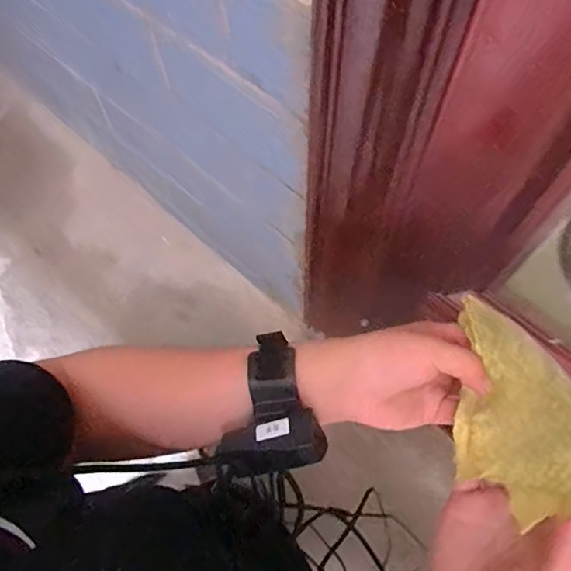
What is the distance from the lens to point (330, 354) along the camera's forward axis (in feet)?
1.266

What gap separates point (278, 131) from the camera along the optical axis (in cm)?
183.6

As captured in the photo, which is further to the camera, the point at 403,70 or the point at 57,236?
the point at 57,236

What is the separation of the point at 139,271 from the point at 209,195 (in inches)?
17.50

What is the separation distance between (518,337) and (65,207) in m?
1.955

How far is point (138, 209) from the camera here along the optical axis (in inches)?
75.12

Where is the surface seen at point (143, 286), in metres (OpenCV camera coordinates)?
(-0.502, 0.004, 1.803)

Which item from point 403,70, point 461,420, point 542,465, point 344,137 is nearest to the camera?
point 542,465

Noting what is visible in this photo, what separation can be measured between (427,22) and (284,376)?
1.278ft

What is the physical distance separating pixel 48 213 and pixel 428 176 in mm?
1753

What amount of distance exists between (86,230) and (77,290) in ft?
0.818

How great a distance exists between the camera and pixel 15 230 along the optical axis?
2.028m

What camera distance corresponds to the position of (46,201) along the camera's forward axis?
6.671 ft

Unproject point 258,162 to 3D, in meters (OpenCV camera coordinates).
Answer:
(-0.103, -0.470, 1.955)

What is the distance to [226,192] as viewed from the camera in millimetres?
2043

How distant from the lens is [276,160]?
192.4cm

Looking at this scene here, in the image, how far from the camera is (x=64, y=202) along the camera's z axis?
6.615 ft

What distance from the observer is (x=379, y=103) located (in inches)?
25.81

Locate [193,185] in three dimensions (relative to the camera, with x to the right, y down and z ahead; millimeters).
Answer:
(-367, -397, 2037)

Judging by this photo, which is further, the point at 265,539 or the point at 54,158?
the point at 54,158

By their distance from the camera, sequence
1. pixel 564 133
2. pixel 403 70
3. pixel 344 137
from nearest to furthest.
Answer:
1. pixel 564 133
2. pixel 403 70
3. pixel 344 137

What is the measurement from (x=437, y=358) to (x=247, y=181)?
1.730m

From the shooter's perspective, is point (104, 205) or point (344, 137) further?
point (104, 205)
